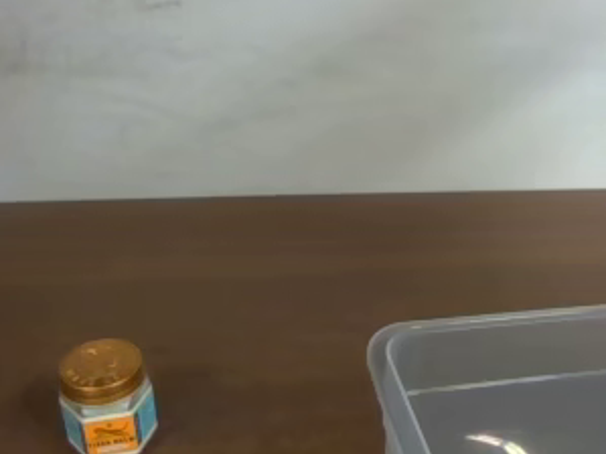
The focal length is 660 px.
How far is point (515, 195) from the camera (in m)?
0.652
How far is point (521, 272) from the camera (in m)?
0.513
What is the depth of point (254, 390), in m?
0.378
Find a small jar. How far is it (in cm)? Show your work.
Pixel: (108, 398)
Edge pixels: (62, 407), (152, 392)
Span in the image = √((152 - 62)² + (407 - 392)²) = 91 px
Real span ≈ 4.1 cm
Distance from the camera = focal length · real span / span in the image = 660 · 4.1 / 91 = 29.7 cm
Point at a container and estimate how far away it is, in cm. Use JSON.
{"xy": [550, 406], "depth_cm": 29.6}
